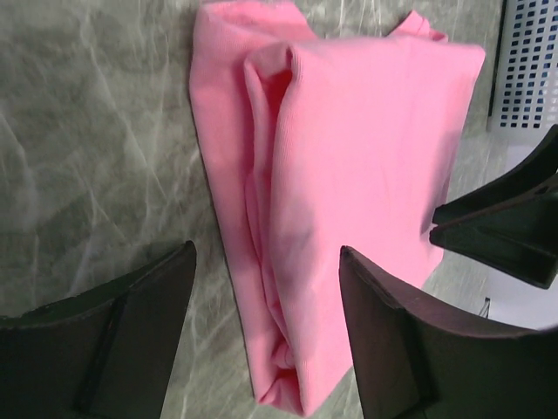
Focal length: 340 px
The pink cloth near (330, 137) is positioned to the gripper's right.
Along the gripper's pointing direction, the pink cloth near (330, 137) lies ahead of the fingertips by 40 mm.
